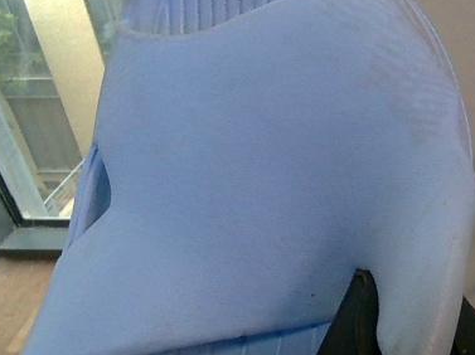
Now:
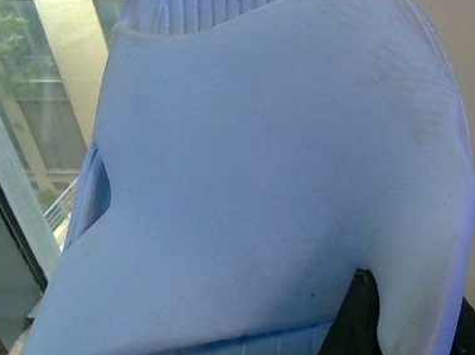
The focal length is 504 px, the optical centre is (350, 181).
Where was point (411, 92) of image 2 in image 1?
moved
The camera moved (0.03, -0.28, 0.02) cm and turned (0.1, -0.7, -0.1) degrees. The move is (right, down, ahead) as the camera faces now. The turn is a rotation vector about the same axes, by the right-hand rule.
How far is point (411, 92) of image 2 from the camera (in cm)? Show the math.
In image 1: it moved, so can't triangulate
Depth ≈ 9.5 cm
